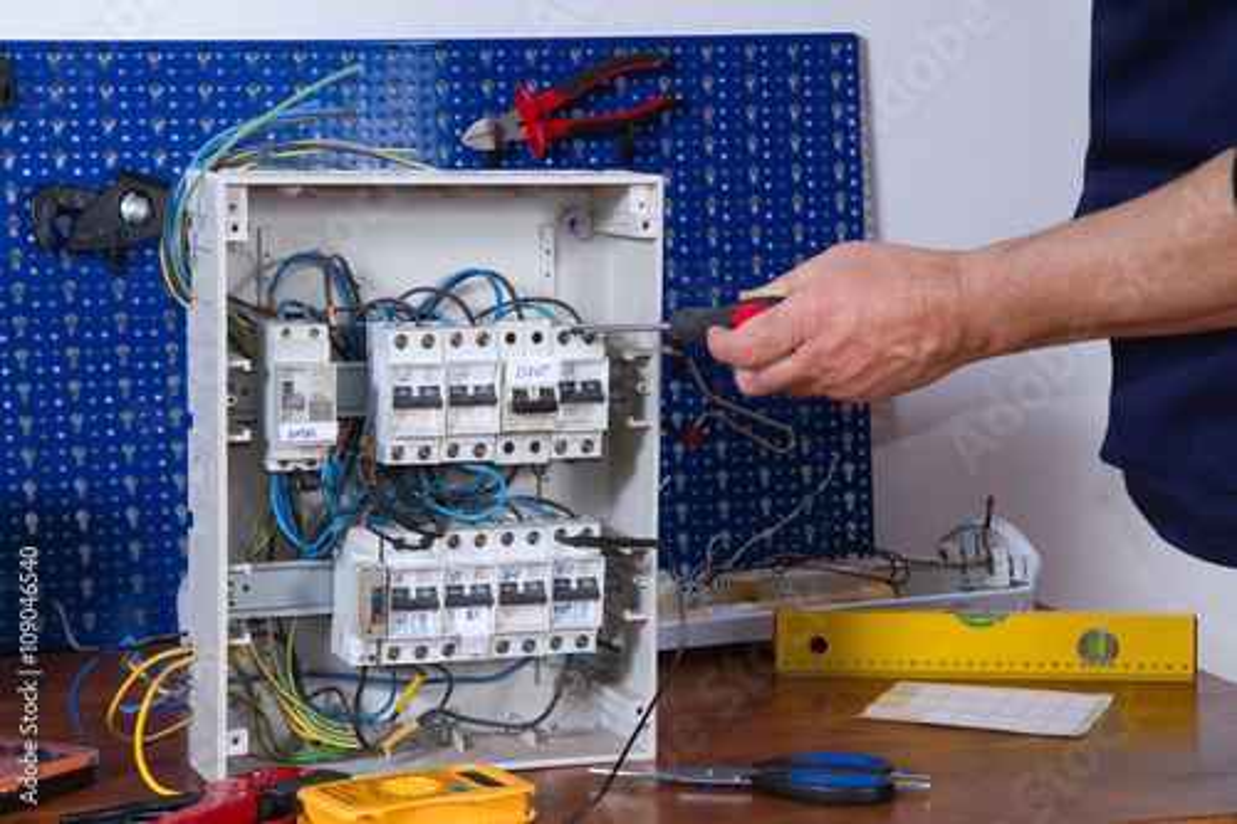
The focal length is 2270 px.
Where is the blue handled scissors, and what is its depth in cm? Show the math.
Location: (802, 778)
Edge pixels: (592, 770), (928, 780)
Apparent span = sqrt((928 - 592)**2 + (780 - 770)**2) = 336 px
Actual span ~ 20.0 cm
Distance from the camera = focal length * actual span / apparent span = 2270 * 20.0 / 336 = 135.1 cm
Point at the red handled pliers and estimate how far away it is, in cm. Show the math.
Location: (570, 124)
Edge pixels: (463, 142), (671, 95)
Apparent span = sqrt((671 - 463)**2 + (142 - 95)**2) = 213 px
Actual span ~ 16.0 cm
Distance from the camera = focal length * actual span / apparent span = 2270 * 16.0 / 213 = 170.5 cm
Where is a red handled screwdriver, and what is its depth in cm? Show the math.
Location: (693, 320)
Edge pixels: (575, 332), (780, 300)
Apparent span = sqrt((780 - 575)**2 + (332 - 300)**2) = 207 px
Actual span ~ 12.3 cm
Distance from the camera = focal length * actual span / apparent span = 2270 * 12.3 / 207 = 134.9 cm
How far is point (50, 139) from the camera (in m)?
1.617
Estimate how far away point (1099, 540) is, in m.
1.916
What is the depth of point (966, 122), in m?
1.885
